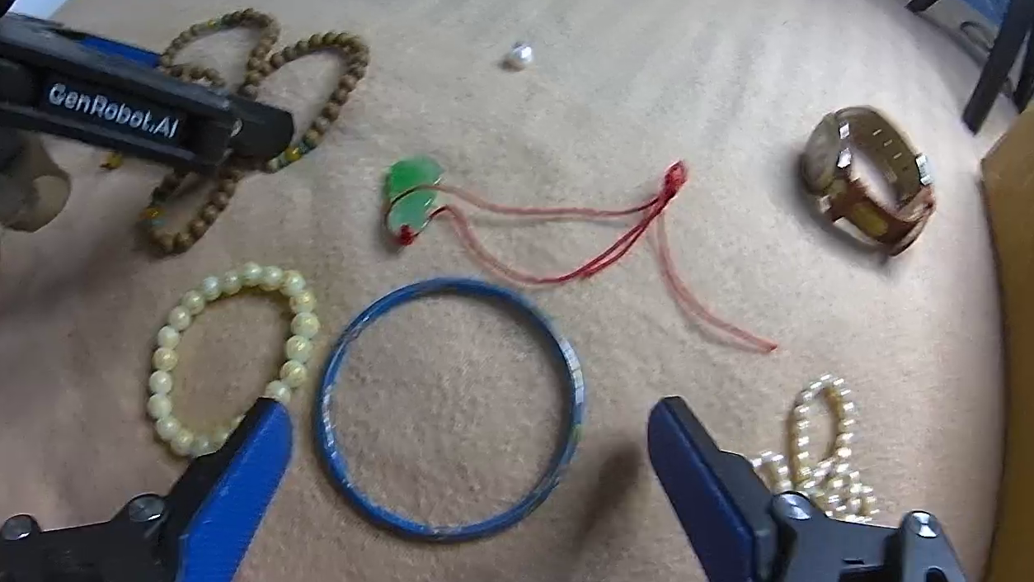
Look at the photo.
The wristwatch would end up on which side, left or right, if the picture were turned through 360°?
Right.
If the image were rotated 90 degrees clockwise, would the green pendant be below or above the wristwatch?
Above.
